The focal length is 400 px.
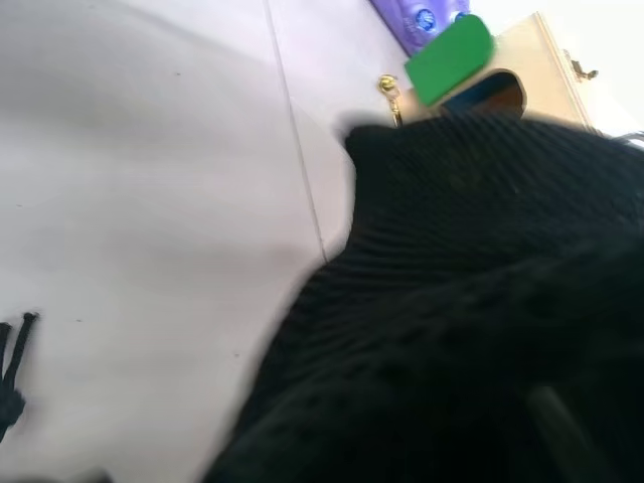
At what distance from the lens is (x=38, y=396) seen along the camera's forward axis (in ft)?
0.376

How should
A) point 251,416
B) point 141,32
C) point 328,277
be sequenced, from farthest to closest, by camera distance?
point 141,32 → point 328,277 → point 251,416

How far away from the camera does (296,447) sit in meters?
0.061

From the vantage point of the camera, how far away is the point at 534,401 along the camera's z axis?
0.053 meters

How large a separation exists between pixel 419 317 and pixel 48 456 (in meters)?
0.114

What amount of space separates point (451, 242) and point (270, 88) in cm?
22.2

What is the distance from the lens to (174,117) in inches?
7.61

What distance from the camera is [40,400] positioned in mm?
115

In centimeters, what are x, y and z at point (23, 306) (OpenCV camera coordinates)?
(-8.9, 2.0, 12.0)

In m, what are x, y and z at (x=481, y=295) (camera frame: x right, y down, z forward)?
(0.026, 0.009, 0.063)

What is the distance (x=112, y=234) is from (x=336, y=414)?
4.78 inches

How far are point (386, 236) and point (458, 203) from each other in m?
0.017

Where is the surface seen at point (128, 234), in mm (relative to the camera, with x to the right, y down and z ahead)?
(-73, -2, 153)

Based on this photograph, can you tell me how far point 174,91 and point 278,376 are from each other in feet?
0.569

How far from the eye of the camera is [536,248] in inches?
2.68

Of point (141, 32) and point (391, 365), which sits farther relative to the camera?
point (141, 32)

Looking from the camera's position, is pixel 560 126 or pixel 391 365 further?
pixel 560 126

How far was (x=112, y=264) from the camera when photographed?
0.472 feet

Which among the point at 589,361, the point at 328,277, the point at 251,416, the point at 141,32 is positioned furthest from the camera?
the point at 141,32

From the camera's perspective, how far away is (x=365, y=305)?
81 millimetres

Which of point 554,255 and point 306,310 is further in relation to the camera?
point 306,310

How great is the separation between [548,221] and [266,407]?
0.200ft

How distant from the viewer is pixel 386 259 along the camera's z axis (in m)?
0.086
